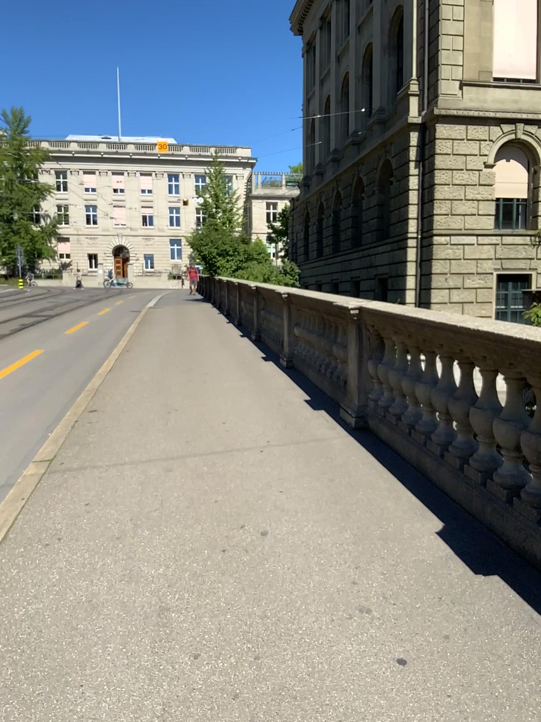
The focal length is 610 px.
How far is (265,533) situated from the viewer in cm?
321

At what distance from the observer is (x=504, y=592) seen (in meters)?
2.56

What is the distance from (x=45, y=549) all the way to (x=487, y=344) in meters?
2.48

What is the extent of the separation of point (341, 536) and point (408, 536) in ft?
1.13

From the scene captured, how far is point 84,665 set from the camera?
2.20m

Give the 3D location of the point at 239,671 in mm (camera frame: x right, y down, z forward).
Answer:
(-113, 1100, 2137)

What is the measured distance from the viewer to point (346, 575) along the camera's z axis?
2.74 m

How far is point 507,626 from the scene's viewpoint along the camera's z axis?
7.66ft

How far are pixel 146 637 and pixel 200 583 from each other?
0.41 meters

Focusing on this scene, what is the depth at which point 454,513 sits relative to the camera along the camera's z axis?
3355mm

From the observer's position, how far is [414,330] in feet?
13.0

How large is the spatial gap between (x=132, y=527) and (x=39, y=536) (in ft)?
1.61

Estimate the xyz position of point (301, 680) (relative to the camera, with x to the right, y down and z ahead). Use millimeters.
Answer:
(103, 1103, 2086)

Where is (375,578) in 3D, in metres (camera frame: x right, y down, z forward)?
(0.46, 0.98, 2.71)

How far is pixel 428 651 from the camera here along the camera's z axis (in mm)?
2203

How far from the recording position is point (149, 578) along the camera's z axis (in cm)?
280
